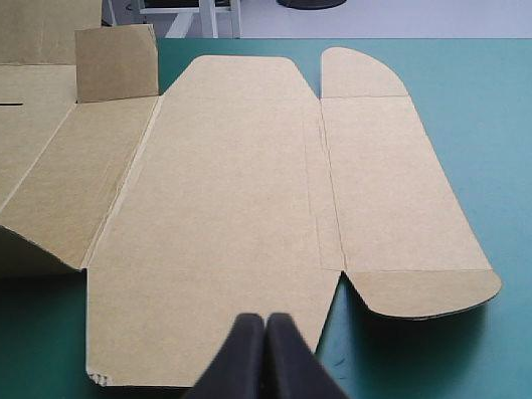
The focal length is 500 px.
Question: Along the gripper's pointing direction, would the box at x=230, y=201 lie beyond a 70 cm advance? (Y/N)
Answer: N

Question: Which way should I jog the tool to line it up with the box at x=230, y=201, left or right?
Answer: I'd say left.

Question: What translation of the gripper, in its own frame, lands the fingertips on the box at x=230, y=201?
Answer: Move the gripper 2.6 cm left, 6.3 cm down and 29.7 cm forward.

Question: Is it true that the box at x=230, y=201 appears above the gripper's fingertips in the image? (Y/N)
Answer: Y.

